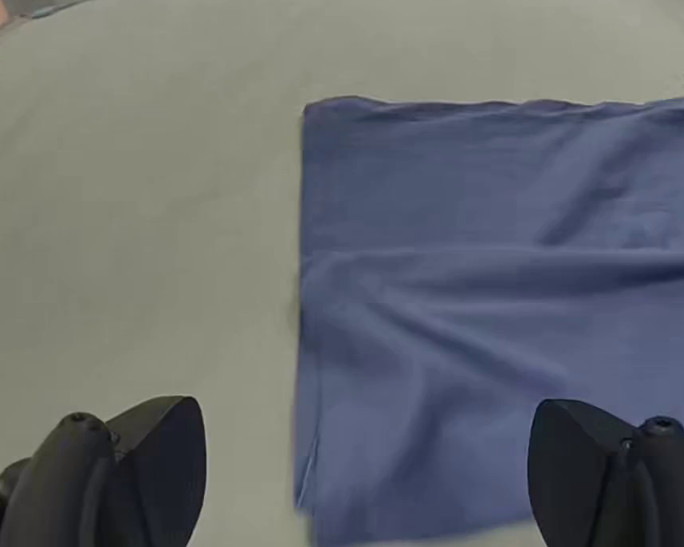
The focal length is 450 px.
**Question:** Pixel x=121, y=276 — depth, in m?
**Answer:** 0.292 m

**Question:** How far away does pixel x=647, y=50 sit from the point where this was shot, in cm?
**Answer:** 44.5 cm

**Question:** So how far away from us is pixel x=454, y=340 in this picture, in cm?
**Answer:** 24.8 cm

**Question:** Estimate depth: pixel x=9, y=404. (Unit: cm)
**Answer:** 23.8 cm

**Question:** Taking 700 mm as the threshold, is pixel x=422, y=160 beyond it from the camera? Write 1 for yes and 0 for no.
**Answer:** 0

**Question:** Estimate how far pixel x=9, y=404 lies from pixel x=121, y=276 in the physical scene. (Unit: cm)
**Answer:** 11.9 cm

